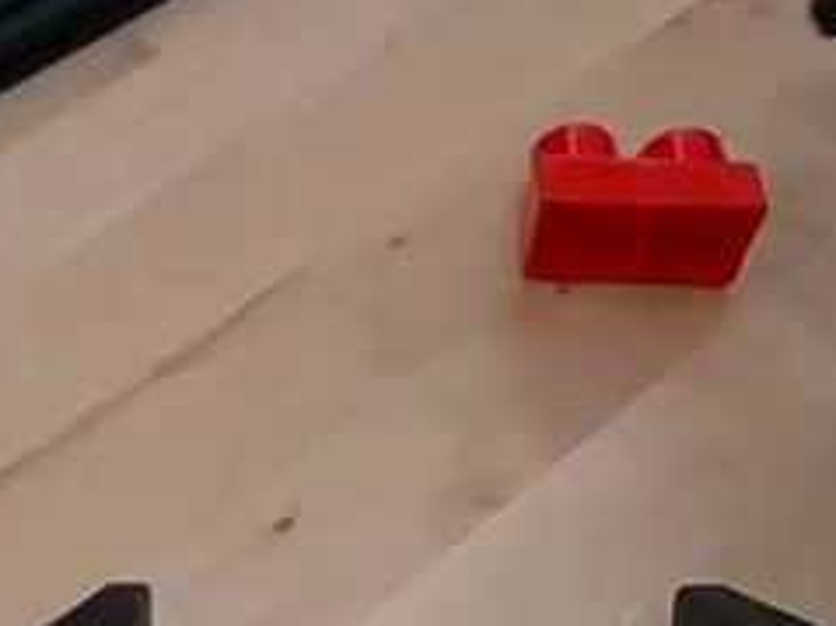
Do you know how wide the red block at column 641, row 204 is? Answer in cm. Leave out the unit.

4.1

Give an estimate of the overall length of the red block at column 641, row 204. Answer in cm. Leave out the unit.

6.7

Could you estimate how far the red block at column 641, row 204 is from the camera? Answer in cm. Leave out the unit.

31.5

